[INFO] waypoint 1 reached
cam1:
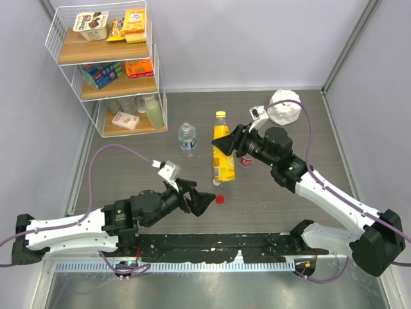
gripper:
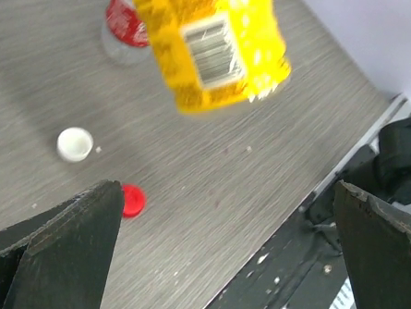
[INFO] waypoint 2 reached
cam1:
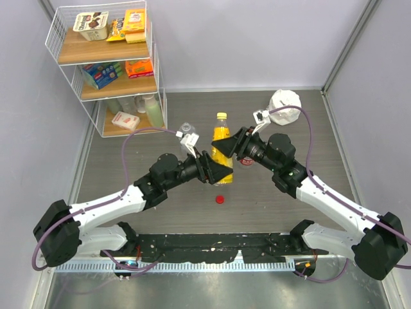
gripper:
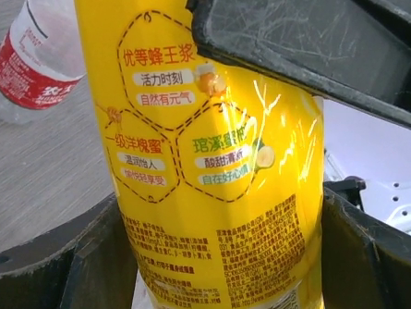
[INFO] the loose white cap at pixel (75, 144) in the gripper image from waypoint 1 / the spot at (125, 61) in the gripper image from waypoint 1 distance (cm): 12
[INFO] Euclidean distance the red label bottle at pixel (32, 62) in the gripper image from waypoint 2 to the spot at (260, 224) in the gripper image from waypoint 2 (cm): 24
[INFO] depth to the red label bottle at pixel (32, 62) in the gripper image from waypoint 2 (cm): 26
